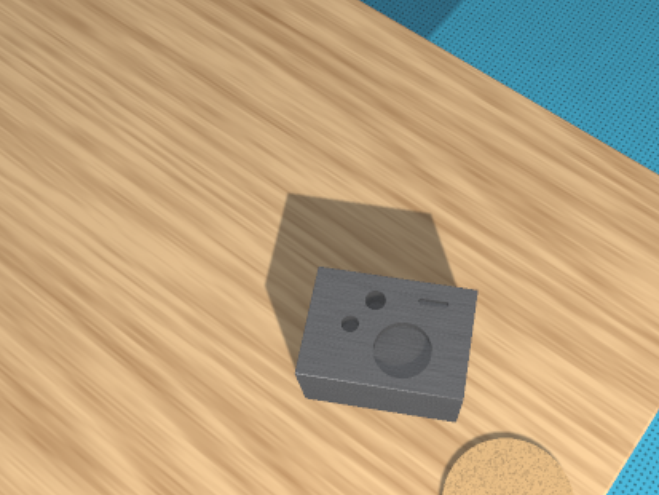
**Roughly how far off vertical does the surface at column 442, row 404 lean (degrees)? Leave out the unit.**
1

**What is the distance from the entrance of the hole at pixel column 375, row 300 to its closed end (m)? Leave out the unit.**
0.02

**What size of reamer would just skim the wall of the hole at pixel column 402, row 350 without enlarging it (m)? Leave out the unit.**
0.04

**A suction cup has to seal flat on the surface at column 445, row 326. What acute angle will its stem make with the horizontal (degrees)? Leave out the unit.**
90

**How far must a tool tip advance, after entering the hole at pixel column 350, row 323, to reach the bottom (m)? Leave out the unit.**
0.01

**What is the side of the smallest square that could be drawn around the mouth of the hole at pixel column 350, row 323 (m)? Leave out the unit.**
0.01

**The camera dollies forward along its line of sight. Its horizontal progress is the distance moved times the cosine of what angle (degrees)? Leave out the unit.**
63

